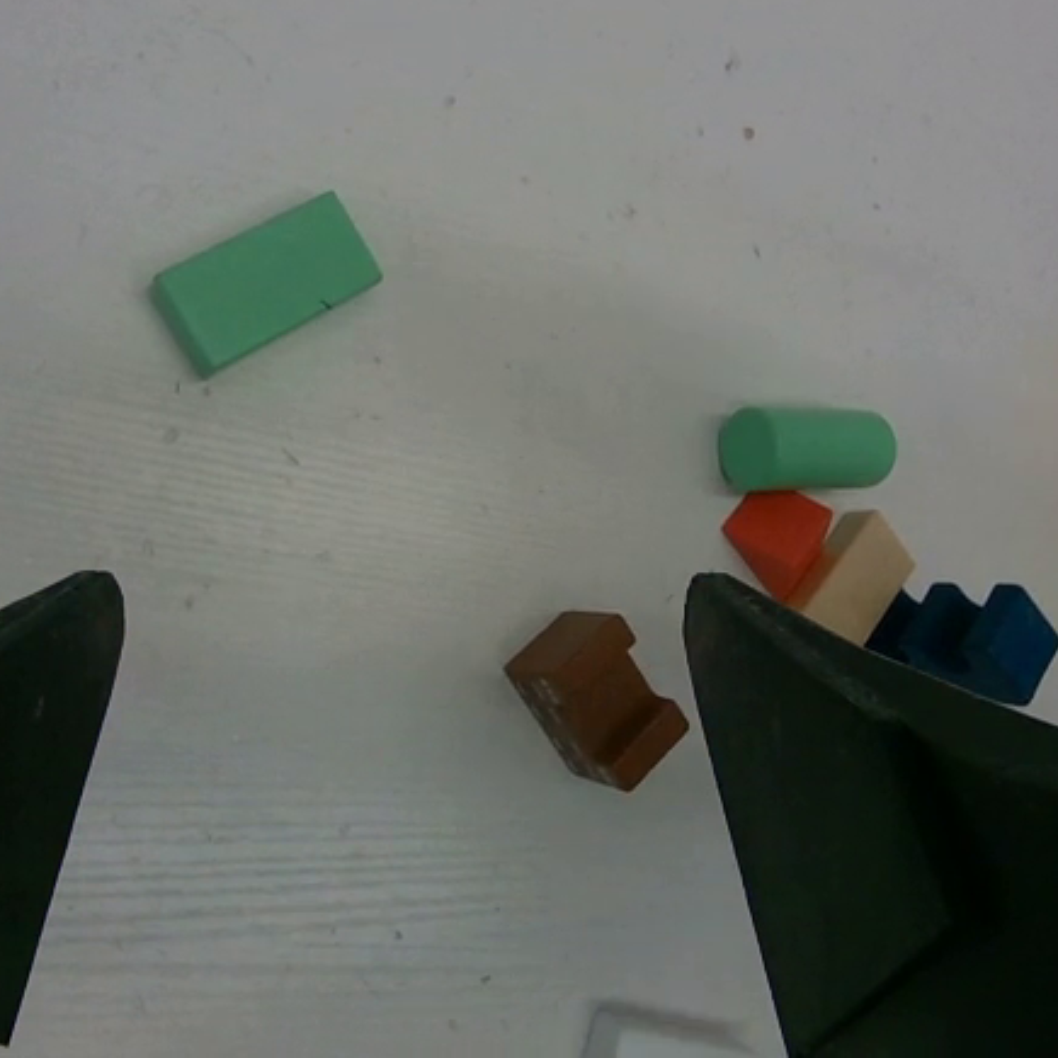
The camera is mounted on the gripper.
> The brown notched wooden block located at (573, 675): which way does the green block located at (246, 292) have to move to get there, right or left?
Right
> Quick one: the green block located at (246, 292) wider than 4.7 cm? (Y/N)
N
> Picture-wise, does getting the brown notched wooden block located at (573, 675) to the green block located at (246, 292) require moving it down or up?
Up
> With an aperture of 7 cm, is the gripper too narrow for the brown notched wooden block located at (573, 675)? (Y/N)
N
